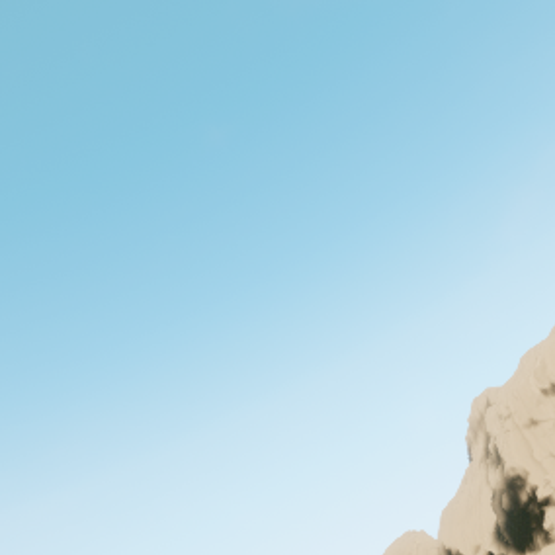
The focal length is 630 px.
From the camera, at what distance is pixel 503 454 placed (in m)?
61.8

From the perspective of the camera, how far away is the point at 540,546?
199ft

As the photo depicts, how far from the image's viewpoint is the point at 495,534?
228 feet

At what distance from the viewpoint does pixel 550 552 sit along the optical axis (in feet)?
191
